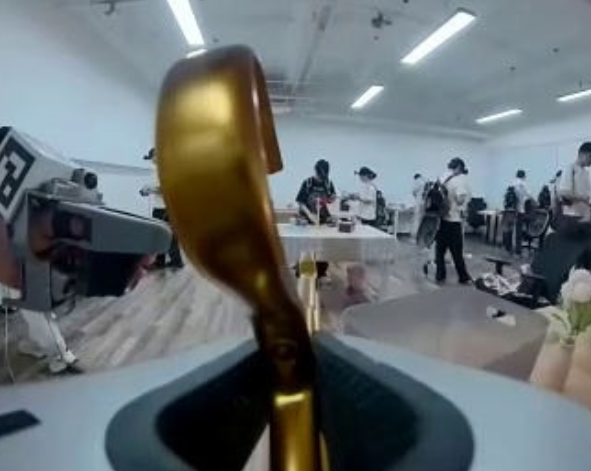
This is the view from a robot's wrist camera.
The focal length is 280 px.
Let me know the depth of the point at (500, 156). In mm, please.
5413 millimeters.
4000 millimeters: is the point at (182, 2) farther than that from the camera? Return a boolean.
False
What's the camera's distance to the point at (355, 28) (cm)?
319.4 centimeters.
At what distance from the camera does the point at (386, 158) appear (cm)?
552.4 centimeters.
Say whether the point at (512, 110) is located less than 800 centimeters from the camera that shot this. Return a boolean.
True
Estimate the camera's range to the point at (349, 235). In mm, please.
2703 millimeters.
